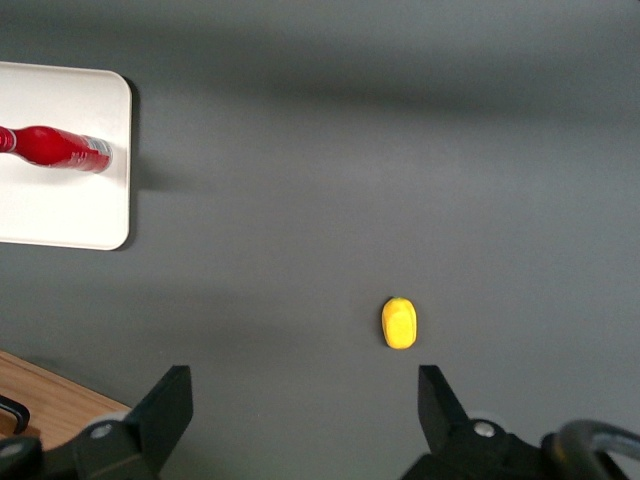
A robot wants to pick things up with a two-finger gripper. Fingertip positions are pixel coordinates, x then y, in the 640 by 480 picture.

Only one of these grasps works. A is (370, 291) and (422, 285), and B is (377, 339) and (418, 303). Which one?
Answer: B

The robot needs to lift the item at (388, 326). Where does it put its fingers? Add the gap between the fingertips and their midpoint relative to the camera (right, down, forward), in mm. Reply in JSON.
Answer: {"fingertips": [[374, 320], [418, 319]], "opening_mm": 68, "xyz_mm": [112, 124, 600]}

